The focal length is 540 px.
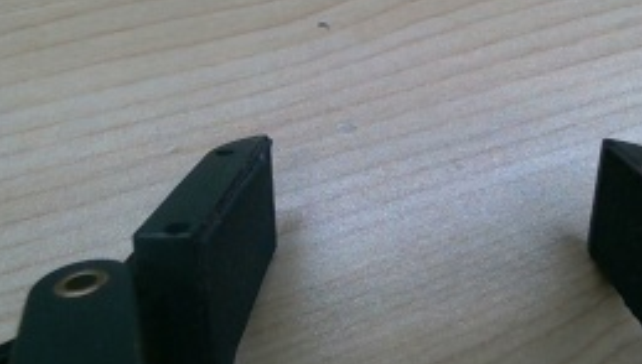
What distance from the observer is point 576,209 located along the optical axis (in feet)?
0.361

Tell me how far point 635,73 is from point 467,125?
0.149ft

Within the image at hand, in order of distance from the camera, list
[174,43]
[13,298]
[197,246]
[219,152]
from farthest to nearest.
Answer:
[174,43]
[13,298]
[219,152]
[197,246]

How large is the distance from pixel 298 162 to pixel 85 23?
7.0 cm

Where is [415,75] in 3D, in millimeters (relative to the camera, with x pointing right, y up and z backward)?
(23, 26, -128)

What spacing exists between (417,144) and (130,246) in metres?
0.065

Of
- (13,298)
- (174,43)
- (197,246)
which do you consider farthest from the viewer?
(174,43)

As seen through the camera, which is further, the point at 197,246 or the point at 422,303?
the point at 422,303

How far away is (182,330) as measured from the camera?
71 millimetres

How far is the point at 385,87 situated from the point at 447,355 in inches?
2.43

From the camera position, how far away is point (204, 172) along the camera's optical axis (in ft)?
0.274

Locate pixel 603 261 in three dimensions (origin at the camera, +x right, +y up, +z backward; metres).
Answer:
(0.054, -0.015, -0.099)

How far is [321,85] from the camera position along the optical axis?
0.129 meters

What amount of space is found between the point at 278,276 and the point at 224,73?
53 millimetres

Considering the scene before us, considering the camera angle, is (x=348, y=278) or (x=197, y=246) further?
(x=348, y=278)

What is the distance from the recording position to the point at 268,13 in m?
0.140

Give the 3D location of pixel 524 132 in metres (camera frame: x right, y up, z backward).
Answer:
(0.047, 0.011, -0.119)

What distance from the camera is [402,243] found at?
0.365 feet

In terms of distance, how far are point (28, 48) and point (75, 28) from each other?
0.039 feet

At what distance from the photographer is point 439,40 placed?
0.132m

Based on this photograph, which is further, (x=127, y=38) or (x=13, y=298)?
(x=127, y=38)

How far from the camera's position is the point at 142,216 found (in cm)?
11.9

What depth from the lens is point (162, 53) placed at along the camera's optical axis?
13.7cm
